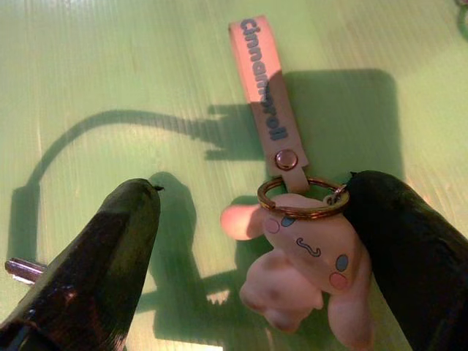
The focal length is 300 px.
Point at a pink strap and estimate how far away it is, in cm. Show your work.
Position in the image: (252, 40)
Opposite edges: (253, 111), (288, 102)
Size in pixels = √((288 − 253)² + (111 − 102)²) = 36 px
Actual size ≈ 1.3 cm
Depth = focal length × actual size / size in pixels = 300 × 1.3 / 36 = 10.8 cm
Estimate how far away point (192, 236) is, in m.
0.11
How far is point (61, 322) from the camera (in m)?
0.05
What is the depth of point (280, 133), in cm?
10.8
